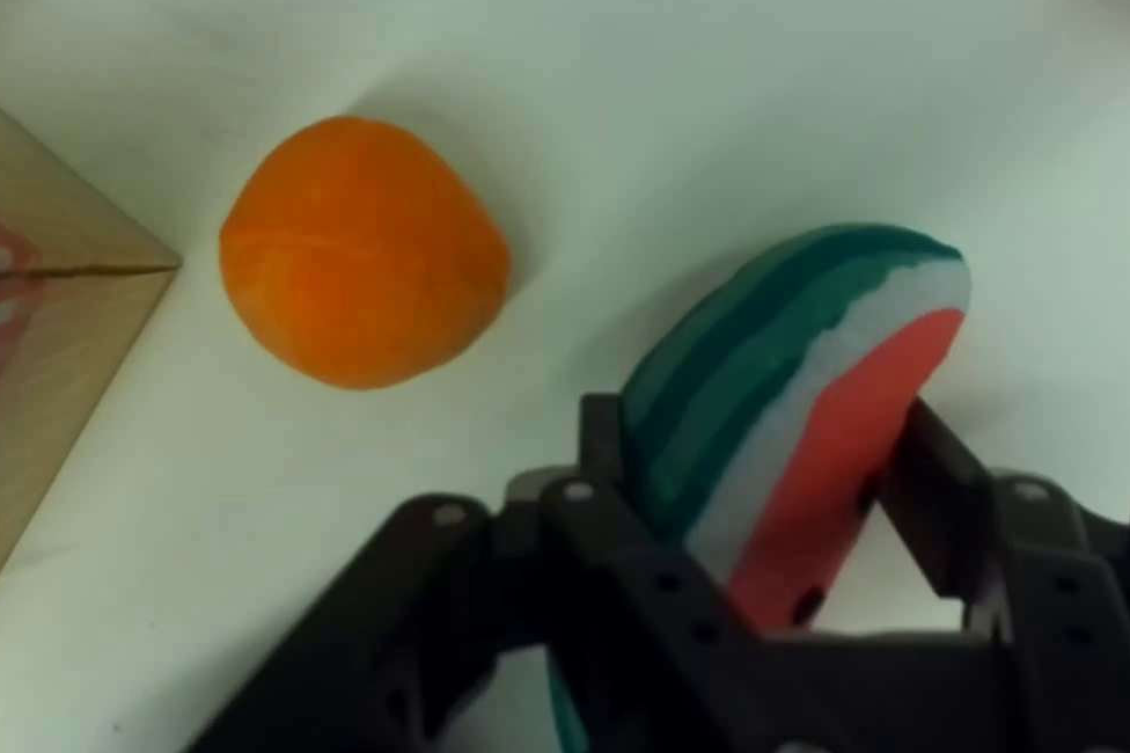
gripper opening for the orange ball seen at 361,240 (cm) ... 5
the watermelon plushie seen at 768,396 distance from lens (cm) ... 13
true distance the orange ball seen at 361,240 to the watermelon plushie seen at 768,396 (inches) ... 3
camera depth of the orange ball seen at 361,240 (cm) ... 15
